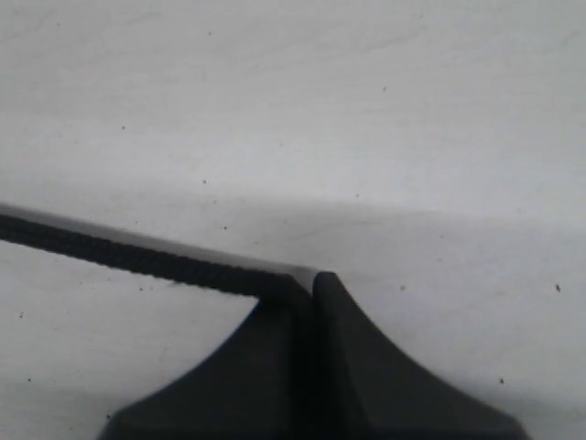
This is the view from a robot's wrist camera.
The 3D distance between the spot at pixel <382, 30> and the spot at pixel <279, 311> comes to 9.5 cm.
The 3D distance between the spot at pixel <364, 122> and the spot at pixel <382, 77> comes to 1.5 cm.
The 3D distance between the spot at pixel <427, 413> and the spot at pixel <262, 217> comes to 8.8 cm.
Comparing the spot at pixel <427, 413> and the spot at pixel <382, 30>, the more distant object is the spot at pixel <382, 30>.
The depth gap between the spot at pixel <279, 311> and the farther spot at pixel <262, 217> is 4.5 cm.
